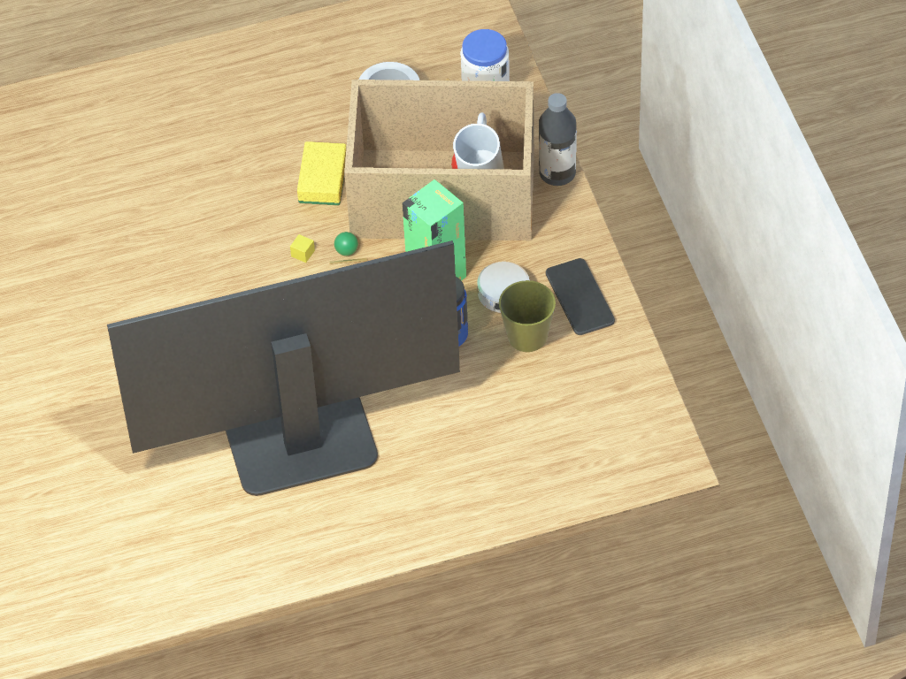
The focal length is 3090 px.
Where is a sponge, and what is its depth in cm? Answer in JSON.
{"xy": [322, 173], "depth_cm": 516.1}
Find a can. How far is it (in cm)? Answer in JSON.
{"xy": [497, 282], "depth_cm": 501.3}
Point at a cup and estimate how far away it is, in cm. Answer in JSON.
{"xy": [526, 314], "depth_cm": 499.4}
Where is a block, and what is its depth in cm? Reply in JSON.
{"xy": [302, 248], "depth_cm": 507.4}
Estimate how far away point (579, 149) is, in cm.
603.6
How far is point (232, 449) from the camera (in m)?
4.864
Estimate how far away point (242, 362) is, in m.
4.672
